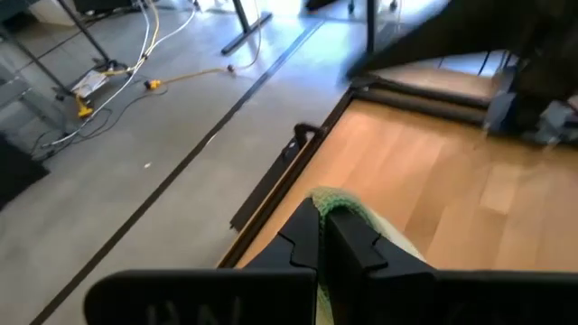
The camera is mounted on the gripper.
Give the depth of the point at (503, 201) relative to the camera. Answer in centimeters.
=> ~51.1 cm
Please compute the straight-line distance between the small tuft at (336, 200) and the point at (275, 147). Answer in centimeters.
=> ~183.2 cm
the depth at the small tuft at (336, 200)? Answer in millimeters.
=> ~99 mm
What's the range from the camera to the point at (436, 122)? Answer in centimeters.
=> ~65.7 cm
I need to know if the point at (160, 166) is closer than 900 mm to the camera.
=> nope
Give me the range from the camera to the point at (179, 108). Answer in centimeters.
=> ~244.6 cm
